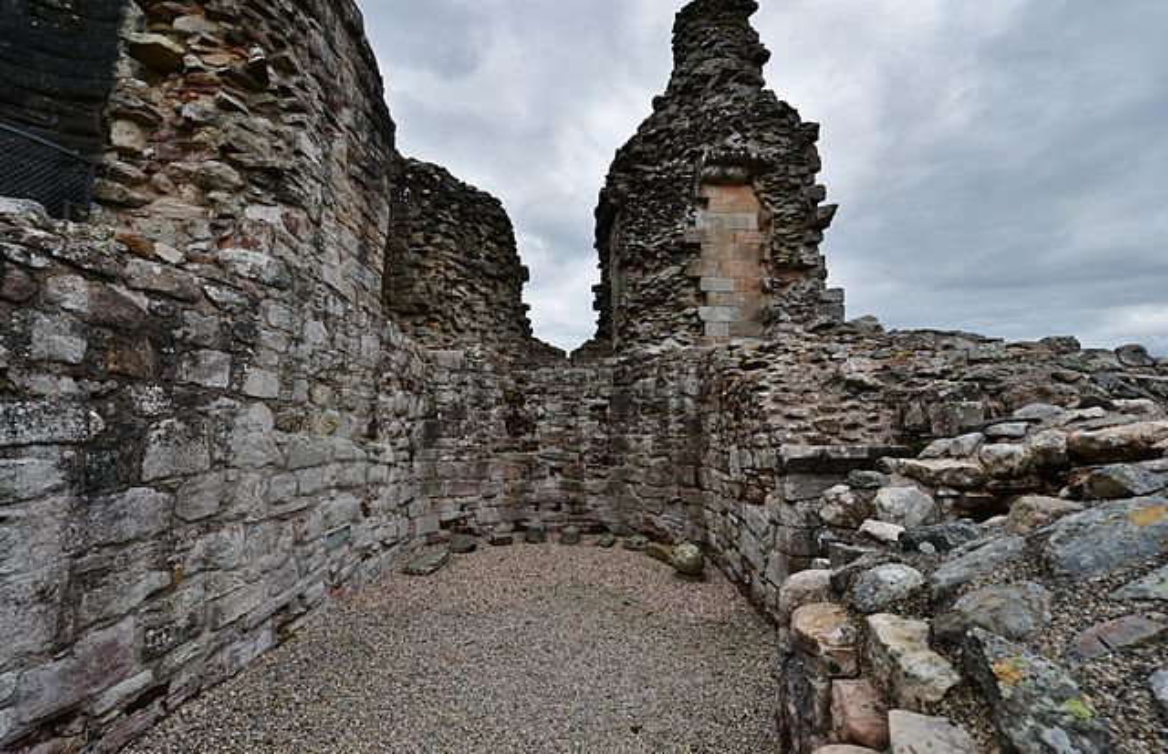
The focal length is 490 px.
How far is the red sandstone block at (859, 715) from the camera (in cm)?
144.4
